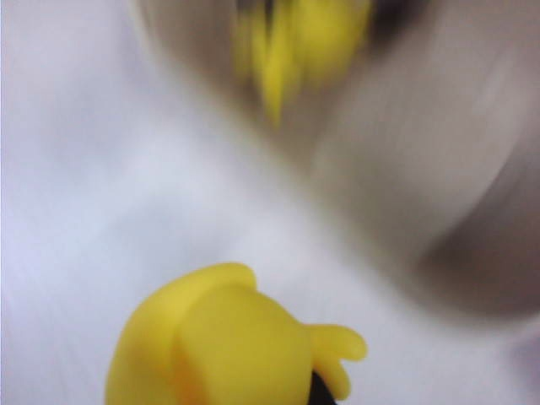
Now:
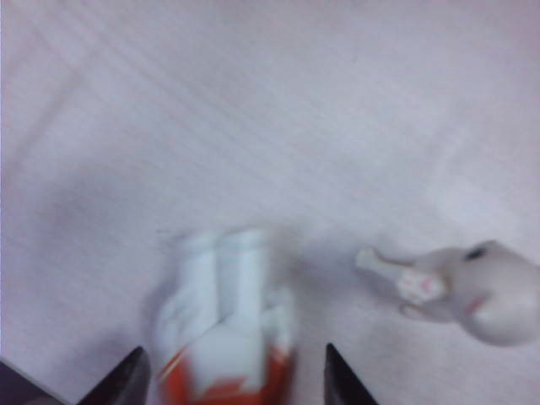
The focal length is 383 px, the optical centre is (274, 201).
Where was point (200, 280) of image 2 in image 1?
out of view
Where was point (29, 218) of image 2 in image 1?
out of view
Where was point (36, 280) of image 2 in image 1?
out of view
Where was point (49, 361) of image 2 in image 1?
out of view
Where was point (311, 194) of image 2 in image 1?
out of view
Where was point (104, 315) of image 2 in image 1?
out of view
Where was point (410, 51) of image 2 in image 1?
out of view
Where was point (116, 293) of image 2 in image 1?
out of view
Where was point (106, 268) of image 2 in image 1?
out of view
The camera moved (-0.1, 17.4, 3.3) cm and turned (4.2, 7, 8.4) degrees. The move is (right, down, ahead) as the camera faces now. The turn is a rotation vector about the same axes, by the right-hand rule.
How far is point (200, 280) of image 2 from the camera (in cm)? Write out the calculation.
Match in image 1: out of view, so can't triangulate
Depth ≈ 11.9 cm
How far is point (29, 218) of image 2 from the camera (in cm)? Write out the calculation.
Match in image 1: out of view, so can't triangulate
Depth ≈ 12.2 cm
